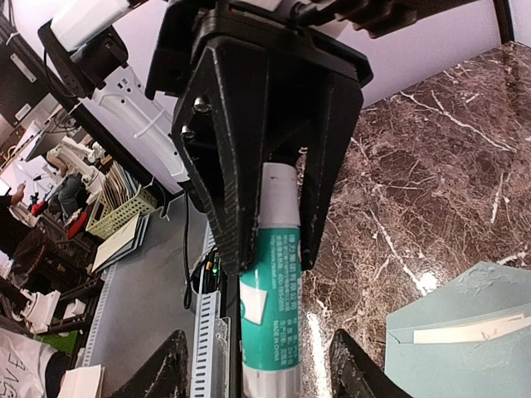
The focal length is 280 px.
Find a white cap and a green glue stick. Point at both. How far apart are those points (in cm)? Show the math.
White cap: at (279, 202), depth ≈ 9.7 cm
Green glue stick: at (270, 286), depth ≈ 9.2 cm
Gap in the image plane ≈ 2.8 cm
Depth gap = 9.7 − 9.2 = 0.5 cm
Straight-line distance = √(gap in the image plane² + depth gap²) = √(2.8² + 0.5²) = 2.8 cm
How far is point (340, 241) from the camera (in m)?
0.38
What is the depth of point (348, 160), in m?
0.48
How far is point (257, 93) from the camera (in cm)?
8.9
